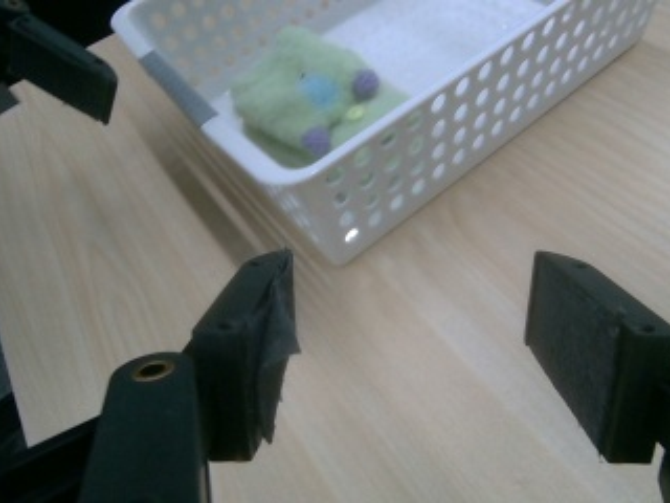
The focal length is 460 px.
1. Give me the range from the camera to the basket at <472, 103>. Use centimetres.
21.7 centimetres
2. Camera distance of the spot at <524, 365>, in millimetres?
200 millimetres
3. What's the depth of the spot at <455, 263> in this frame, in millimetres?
236 millimetres
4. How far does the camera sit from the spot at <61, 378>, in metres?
0.253 metres
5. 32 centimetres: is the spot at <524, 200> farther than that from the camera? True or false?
false
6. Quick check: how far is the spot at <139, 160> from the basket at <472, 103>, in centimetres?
24.0 centimetres
